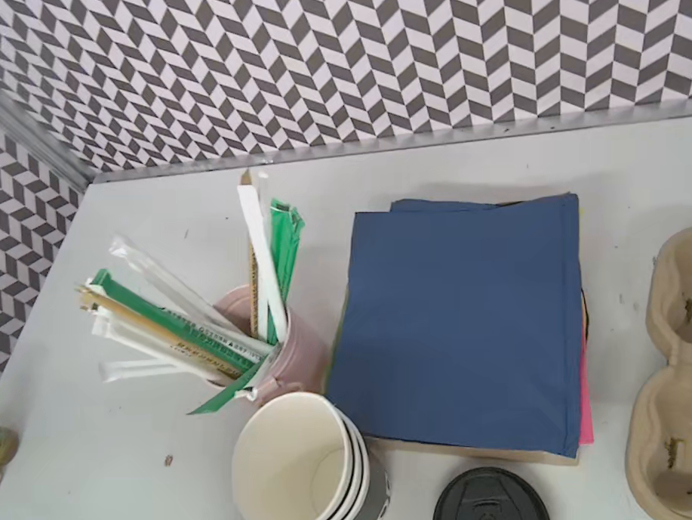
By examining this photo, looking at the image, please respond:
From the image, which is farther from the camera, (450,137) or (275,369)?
(450,137)

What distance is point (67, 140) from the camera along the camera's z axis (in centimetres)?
72.8

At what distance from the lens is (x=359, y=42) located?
0.537m

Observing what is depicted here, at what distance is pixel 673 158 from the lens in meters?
0.521

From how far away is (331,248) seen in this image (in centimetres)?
58.8

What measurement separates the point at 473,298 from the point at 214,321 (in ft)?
0.736

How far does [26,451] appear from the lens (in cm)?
56.4

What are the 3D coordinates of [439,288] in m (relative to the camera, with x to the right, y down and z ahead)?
(0.081, 0.023, 0.452)

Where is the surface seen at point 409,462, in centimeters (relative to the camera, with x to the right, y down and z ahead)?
(5.4, 16.4, 44.2)

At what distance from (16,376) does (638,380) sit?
0.712 metres

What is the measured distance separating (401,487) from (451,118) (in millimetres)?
378

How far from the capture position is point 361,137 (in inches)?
25.43

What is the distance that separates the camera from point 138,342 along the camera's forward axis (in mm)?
387

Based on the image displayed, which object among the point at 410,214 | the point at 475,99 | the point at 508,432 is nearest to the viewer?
the point at 508,432

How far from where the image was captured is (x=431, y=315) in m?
0.444

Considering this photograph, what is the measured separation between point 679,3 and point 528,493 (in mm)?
408

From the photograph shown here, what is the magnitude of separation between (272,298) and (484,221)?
202 mm

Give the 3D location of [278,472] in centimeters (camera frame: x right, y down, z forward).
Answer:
(-5.0, 14.5, 36.6)

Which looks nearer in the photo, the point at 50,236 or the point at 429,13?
the point at 429,13

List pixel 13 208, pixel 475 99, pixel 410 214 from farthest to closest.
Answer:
pixel 13 208
pixel 475 99
pixel 410 214

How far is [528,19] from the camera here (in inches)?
19.34

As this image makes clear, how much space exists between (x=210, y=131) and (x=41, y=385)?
37.5 cm

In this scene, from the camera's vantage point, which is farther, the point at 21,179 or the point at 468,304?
the point at 21,179
